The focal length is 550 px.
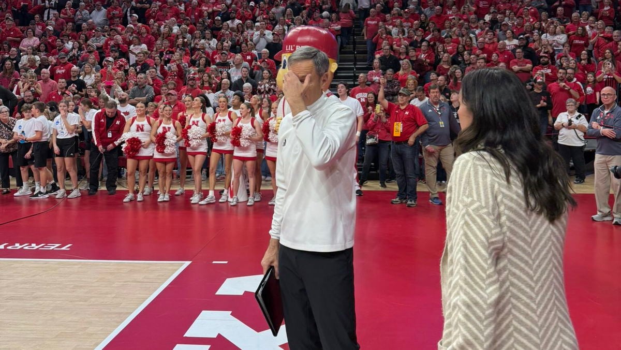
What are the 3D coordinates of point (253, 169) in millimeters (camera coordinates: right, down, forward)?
(-952, -100, 9320)

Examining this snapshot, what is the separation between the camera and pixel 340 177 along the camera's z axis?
2.51 m

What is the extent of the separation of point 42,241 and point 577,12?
1426cm

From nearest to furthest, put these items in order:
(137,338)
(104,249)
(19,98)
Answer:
1. (137,338)
2. (104,249)
3. (19,98)

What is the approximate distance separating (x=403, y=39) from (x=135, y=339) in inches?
477

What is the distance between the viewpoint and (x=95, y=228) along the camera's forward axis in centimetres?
771

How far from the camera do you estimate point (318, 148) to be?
2242mm

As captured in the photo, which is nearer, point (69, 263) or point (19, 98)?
point (69, 263)

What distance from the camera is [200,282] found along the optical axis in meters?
5.21

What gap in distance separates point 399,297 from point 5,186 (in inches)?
356

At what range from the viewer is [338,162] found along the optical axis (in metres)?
2.50

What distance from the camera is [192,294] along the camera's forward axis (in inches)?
193

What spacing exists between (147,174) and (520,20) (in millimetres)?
10695

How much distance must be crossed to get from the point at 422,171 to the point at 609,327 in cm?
753

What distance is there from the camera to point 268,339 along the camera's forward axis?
3.98 metres

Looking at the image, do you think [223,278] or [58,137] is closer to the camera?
[223,278]

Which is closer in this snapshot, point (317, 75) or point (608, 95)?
point (317, 75)

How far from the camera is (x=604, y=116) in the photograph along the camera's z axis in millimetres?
7652

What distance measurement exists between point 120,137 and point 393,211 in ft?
17.1

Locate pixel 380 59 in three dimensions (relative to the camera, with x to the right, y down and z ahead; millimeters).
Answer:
(1688, -2785, 13359)

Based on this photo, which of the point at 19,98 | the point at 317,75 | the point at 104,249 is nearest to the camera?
the point at 317,75

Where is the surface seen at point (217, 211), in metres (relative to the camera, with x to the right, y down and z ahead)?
(-1.48, 0.58, 8.81)

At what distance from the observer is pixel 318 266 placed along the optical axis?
8.06ft
